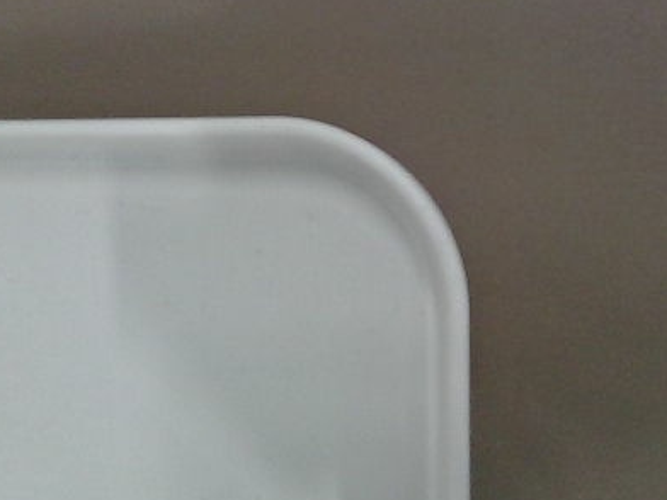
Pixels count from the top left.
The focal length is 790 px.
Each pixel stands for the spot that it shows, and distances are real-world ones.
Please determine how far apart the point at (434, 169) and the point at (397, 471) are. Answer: roughly 0.071 metres
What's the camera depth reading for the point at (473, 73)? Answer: roughly 0.180 metres
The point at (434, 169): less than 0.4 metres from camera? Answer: yes
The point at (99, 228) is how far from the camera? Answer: roughly 0.191 metres
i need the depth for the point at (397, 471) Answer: roughly 0.184 metres
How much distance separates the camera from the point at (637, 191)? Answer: roughly 0.173 metres
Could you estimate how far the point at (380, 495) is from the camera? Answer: roughly 0.185 metres
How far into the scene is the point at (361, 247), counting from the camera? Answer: roughly 0.180 metres
